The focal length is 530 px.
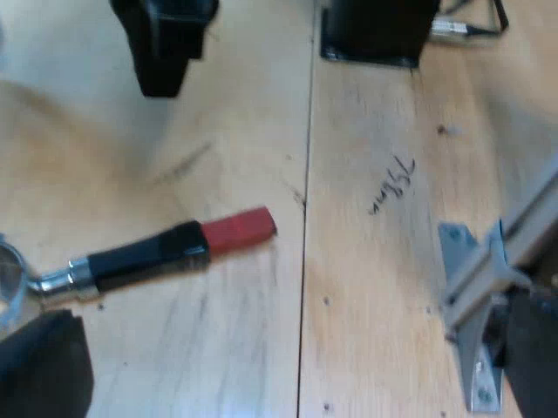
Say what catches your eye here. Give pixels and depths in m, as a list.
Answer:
- holder (148, 257): 0.332 m
- table (375, 287): 0.360 m

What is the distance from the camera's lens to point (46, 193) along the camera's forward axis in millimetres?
377

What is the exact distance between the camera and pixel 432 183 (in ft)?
1.374

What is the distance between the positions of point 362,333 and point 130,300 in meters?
0.149

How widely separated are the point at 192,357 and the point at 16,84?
0.916 ft

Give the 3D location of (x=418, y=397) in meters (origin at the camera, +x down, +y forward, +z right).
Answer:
(0.106, 0.320, 0.080)

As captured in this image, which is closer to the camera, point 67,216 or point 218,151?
point 67,216

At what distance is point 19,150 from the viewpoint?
396 millimetres

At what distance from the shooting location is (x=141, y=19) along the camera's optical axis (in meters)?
0.252

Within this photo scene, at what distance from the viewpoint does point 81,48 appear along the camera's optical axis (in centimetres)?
46.8

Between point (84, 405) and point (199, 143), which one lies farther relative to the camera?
point (199, 143)

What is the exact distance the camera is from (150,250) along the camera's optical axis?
335 mm

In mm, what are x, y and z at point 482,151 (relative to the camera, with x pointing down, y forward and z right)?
(-60, 445, 164)

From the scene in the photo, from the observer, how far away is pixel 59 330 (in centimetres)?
10.5

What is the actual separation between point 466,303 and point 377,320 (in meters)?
0.057

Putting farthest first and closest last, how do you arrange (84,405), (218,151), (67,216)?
(218,151) > (67,216) > (84,405)

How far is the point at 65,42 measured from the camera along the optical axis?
0.471 m

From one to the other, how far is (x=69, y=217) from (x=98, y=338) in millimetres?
94
